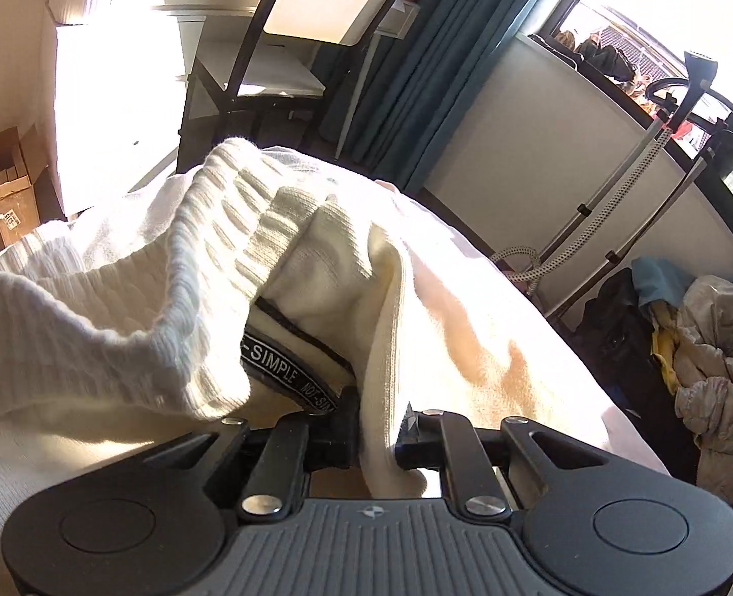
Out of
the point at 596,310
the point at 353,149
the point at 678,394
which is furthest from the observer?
the point at 353,149

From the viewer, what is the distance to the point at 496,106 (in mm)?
1187

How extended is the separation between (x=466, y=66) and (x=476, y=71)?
39mm

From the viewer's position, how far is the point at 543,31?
41.24 inches

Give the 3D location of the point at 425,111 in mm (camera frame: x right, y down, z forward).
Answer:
(215, -689, 1275)

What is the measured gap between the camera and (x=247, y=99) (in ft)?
2.813

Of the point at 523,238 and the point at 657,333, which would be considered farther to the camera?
the point at 523,238

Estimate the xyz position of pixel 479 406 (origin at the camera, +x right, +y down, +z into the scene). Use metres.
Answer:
(0.063, 0.060, 0.199)

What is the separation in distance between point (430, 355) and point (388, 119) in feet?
4.552

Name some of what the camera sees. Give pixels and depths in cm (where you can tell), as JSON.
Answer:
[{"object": "cardboard box", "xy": [12, 183]}, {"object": "jacket", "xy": [723, 381]}, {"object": "cream knit sweater", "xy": [185, 290]}, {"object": "garment steamer stand", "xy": [654, 180], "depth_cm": 95.4}, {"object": "pale bedsheet", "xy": [479, 331], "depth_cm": 22.3}, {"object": "dark-framed chair", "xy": [276, 66], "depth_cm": 95.7}]

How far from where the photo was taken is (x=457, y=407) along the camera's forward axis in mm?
193

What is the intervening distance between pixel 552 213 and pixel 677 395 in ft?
2.506

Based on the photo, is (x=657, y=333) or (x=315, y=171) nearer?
(x=315, y=171)

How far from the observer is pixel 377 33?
1054 mm

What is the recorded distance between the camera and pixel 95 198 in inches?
29.86

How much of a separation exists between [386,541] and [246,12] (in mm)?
967

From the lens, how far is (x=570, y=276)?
1.199 meters

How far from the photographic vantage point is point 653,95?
0.738 metres
